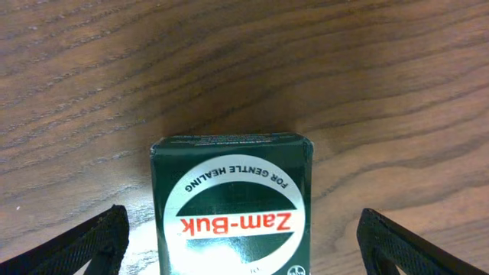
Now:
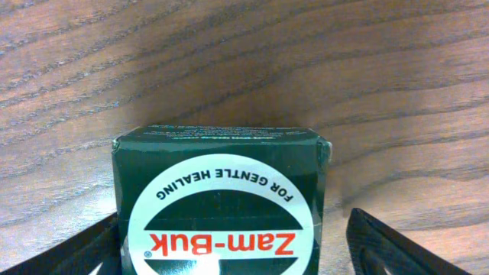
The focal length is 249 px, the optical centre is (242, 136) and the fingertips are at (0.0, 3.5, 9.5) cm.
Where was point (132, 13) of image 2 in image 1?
[155, 49]
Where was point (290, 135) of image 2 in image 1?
[283, 138]
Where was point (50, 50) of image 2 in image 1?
[90, 80]
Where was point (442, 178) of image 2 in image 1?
[403, 167]
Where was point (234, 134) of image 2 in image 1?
[241, 140]
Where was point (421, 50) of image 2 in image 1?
[379, 68]
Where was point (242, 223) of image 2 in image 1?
[250, 207]
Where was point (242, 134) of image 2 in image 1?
[247, 139]
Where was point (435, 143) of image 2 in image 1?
[395, 139]
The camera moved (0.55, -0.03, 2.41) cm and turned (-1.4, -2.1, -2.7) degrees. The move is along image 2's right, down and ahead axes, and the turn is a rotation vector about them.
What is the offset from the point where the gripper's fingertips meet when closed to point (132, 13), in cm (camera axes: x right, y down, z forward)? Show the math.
Match in image 1: (155, 49)
Lens distortion: small
With the camera's turn undone = (155, 49) rotated by (1.4, 2.1, 2.7) degrees = (169, 39)
Parallax in x = 169 − 132 = 37 px
Pixels from centre = 169 − 242 = -73 px
Depth = (focal length × move right − pixels from centre × move ahead) ÷ parallax = (249 × 0.55 − (-73) × 2.41) ÷ 37 = (136.95 − (-175.93)) ÷ 37 = 312.88 ÷ 37 = 8.5 cm
Right of the camera = (x − centre x) × depth ÷ focal length = (132 − 242) × 8.5 ÷ 249 = -3.8 cm
Down from the camera = (y − centre y) × depth ÷ focal length = (13 − 136) × 8.5 ÷ 249 = -4.2 cm
From the fingertips = (right, down, depth) − fingertips = (-3.8, -4.2, 8.5) − (0.0, 3.5, 9.5) = (-3.8, -7.7, -1.0) cm
Is that point where the fingertips would close? no
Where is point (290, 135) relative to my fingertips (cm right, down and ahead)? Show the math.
Match in image 1: (283, 138)
Lens distortion: small
With the camera's turn undone = (283, 138) rotated by (1.4, 2.1, 2.7) degrees = (292, 134)
Parallax in x = 292 − 290 = 2 px, too small to triangulate
Depth ≈ 7.7 cm
Right of the camera = (x − centre x) × depth ÷ focal length = (290 − 242) × 7.7 ÷ 249 = 1.5 cm
Down from the camera = (y − centre y) × depth ÷ focal length = (135 − 136) × 7.7 ÷ 249 = 0.0 cm
From the fingertips = (right, down, depth) − fingertips = (1.5, 0.0, 7.7) − (0.0, 3.5, 9.5) = (1.5, -3.5, -1.8) cm
Is that point where the fingertips would close? no
